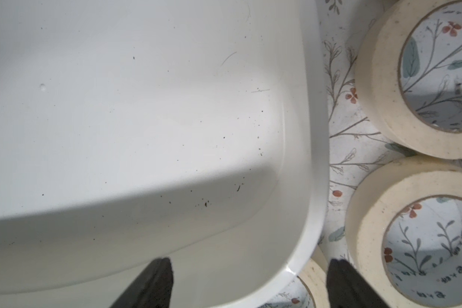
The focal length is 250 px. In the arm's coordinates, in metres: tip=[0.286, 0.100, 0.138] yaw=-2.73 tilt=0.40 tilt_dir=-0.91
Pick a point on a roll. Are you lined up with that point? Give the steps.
Roll: pixel (457, 66)
Going straight down, the gripper lands at: (269, 181)
Gap right in the picture ≈ 0.149 m
Gap up in the picture ≈ 0.091 m
Picture right, in the arm's axes = (cos(yaw), sin(yaw)) = (cos(-2.73), sin(-2.73)) = (-0.916, -0.400)
Picture up, in the arm's axes = (-sin(yaw), cos(yaw)) = (0.400, -0.916)
Move = gap right × picture right + gap up × picture up = 0.149 × (-0.916, -0.400) + 0.091 × (0.400, -0.916) = (-0.100, -0.143) m
Goal = tip + move = (0.286, 0.100) + (-0.100, -0.143) = (0.186, -0.043) m
Length of the move = √((-0.100)² + (-0.143)²) = 0.174 m
Lined up (within 0.02 m)? 0.174 ≥ 0.02, so no
